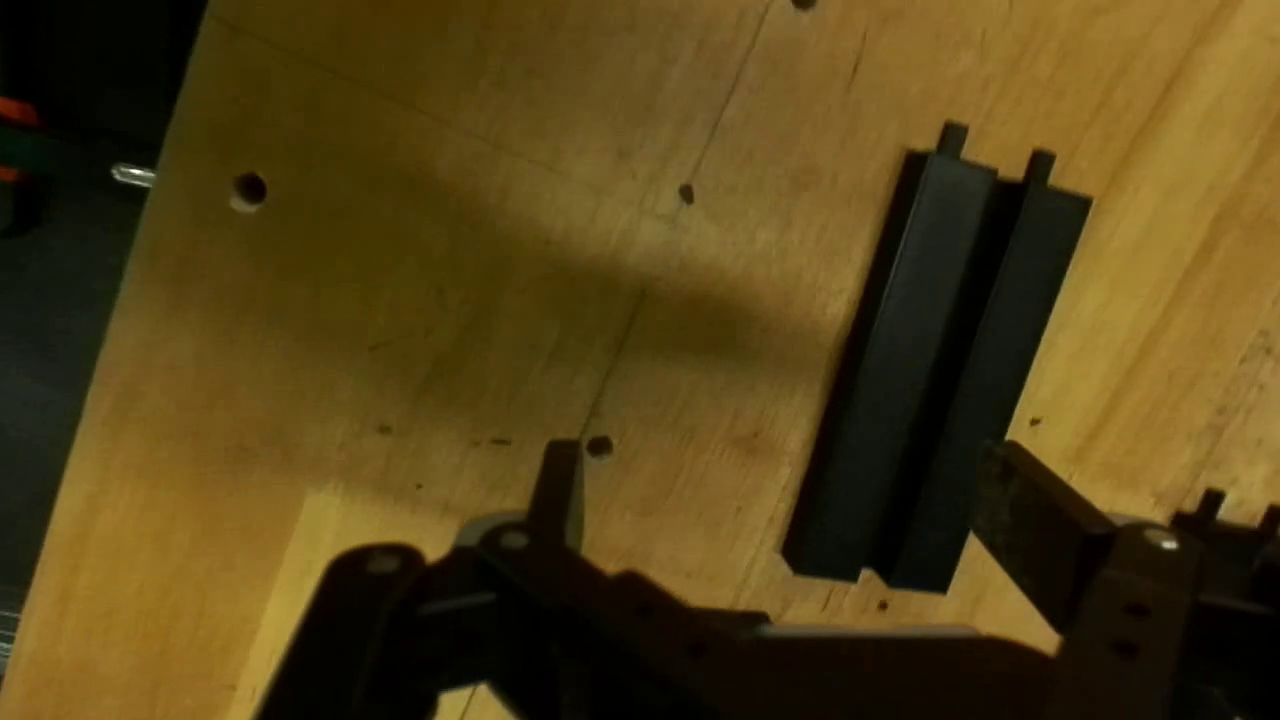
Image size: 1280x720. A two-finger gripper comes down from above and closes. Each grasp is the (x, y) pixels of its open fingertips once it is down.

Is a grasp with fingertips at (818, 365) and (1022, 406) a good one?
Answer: Yes

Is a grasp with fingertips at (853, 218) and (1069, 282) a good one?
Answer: No

